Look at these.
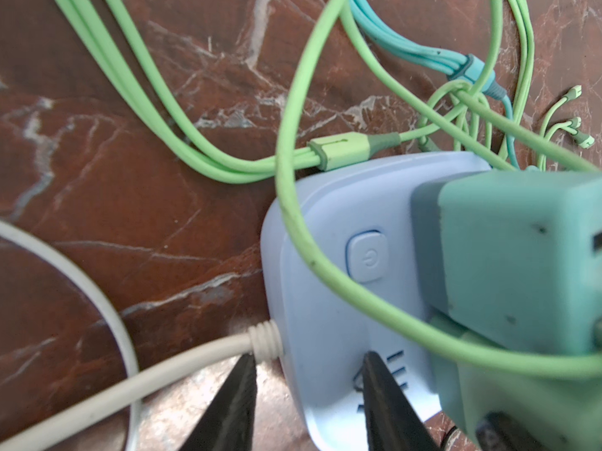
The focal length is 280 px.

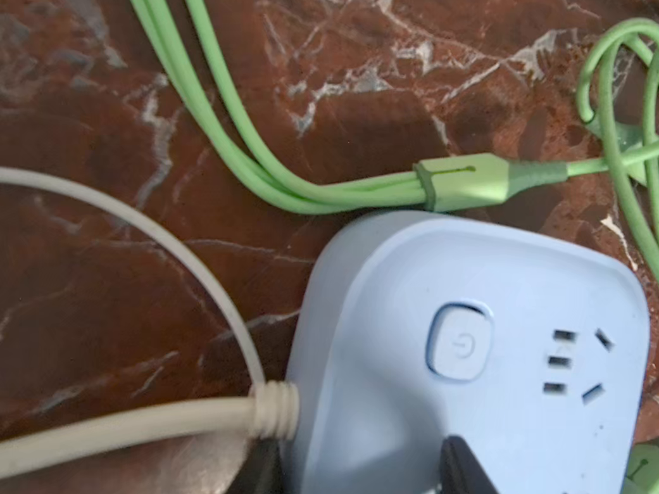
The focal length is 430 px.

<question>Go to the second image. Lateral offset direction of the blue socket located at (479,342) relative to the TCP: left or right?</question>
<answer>Right</answer>
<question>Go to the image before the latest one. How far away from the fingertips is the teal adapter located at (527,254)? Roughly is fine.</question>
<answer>7 cm</answer>
